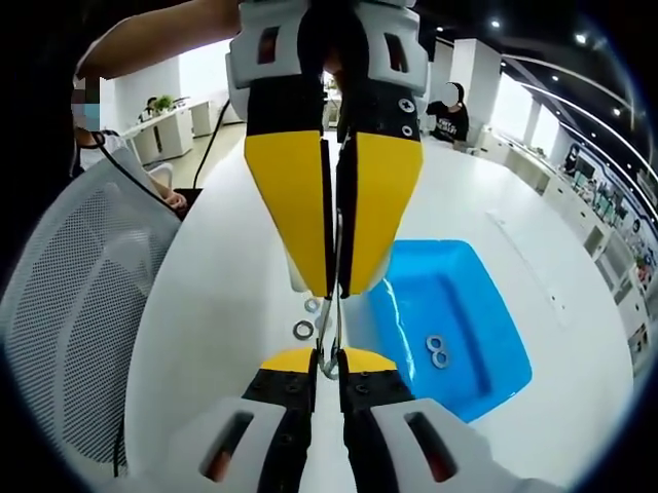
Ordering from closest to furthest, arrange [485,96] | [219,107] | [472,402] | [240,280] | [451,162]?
[472,402], [240,280], [451,162], [485,96], [219,107]

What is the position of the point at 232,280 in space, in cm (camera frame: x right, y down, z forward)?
(-10.4, 3.1, 21.4)

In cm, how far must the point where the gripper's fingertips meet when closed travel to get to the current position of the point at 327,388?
5.3

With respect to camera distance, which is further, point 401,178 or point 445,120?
point 445,120

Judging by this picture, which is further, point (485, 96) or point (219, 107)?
point (219, 107)

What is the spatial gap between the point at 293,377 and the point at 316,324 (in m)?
0.115

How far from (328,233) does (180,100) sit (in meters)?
4.524

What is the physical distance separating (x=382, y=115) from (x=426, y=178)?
457mm

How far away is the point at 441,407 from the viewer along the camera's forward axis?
0.173 feet

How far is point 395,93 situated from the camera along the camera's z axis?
5.5 centimetres

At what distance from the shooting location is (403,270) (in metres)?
0.223

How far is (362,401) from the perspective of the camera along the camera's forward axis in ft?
0.208

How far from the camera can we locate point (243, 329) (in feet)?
0.584

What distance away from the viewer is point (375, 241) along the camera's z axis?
0.062 m

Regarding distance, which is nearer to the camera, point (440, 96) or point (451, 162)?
point (451, 162)

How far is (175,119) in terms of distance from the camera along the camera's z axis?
197.9cm

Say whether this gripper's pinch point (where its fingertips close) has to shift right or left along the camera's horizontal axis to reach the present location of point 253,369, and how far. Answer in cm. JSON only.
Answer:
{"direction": "left", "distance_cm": 6.8}

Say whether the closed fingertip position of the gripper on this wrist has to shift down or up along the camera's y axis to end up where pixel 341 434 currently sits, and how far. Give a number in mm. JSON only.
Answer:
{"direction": "down", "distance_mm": 77}

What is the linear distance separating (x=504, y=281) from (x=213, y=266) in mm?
388

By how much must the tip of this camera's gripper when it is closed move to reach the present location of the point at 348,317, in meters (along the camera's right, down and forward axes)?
(0.012, 0.000, 0.072)

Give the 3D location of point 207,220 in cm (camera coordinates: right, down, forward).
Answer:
(-18.2, -4.6, 28.1)

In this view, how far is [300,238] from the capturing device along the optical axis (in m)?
0.060

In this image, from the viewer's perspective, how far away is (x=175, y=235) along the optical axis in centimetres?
26.2

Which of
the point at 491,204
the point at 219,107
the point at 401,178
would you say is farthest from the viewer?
the point at 219,107

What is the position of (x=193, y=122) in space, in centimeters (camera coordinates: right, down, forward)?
(-235.3, -222.1, 269.7)

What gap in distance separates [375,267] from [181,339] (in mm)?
196

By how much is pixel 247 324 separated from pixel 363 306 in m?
0.112
